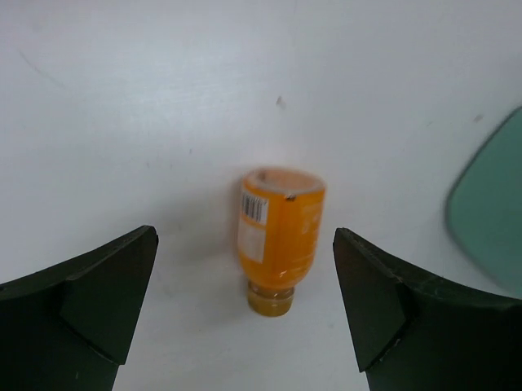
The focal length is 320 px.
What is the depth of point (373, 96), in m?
0.30
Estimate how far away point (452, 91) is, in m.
0.31
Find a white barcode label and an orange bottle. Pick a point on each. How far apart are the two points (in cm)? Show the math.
White barcode label: pixel (254, 210), depth ≈ 23.2 cm
Orange bottle: pixel (280, 232), depth ≈ 22.9 cm
Offset across the image ≈ 2.4 cm
Depth offset = 23.2 - 22.9 = 0.3 cm
Total distance = √(offset across the image² + depth offset²) = √(2.4² + 0.3²) = 2.4 cm
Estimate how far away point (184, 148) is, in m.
0.28
